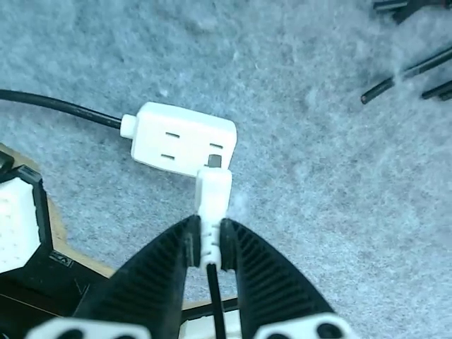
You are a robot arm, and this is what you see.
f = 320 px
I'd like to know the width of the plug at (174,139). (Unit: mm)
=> 33 millimeters
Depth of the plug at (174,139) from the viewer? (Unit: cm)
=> 15.8 centimeters
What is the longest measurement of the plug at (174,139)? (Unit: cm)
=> 5.8 centimeters
